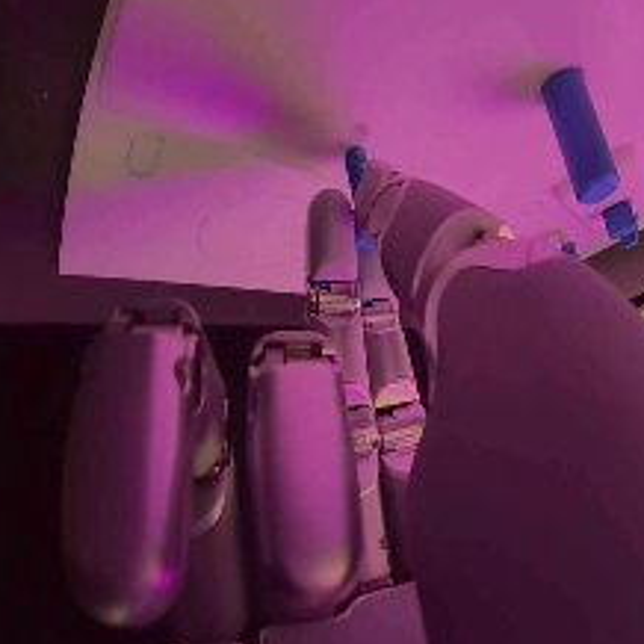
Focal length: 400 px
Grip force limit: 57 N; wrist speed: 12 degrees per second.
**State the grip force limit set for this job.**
The grip force limit is 57 N.

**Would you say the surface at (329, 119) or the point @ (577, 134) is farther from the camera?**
the surface at (329, 119)

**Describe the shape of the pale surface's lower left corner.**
A nearly square corner

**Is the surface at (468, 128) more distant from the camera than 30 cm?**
no

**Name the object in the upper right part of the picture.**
It is a blue cylinder lying on the pale surface.

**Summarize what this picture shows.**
A robotic hand with jointed metallic fingers reaches over a pale surface with blue objects on it, all under pinkish-purple light.

